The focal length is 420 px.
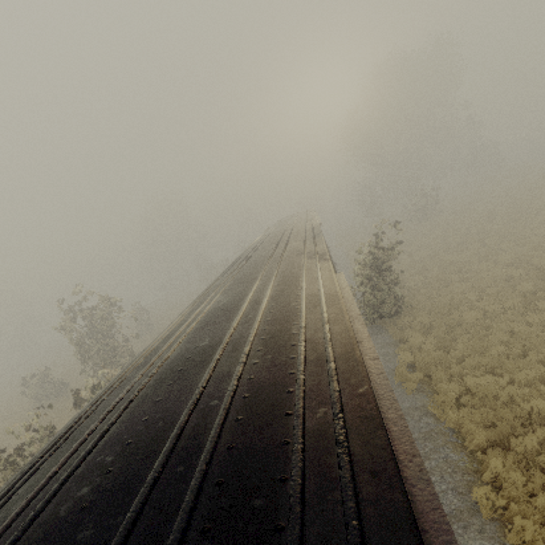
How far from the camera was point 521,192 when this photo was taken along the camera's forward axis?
1331 inches

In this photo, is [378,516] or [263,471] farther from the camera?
[263,471]

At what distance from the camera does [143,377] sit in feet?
15.1

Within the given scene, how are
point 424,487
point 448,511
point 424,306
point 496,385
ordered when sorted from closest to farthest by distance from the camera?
point 424,487
point 448,511
point 496,385
point 424,306

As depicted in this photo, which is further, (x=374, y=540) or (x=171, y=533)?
(x=171, y=533)

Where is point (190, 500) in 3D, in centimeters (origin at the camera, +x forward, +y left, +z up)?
(196, 41, -115)

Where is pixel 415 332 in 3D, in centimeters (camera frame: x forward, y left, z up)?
(1659, -532, -238)

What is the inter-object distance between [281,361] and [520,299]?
582 inches

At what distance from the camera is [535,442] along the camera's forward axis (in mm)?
8681

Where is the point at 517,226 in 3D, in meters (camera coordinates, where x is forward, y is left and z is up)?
(25.80, -13.38, 2.30)

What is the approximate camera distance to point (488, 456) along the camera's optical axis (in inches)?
347

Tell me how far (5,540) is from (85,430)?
5.08 feet

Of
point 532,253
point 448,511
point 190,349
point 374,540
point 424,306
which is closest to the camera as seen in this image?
point 374,540

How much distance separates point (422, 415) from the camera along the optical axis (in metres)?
10.9

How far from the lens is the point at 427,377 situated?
1349 cm

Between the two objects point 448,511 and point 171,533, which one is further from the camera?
point 448,511

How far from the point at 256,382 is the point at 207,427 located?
669mm
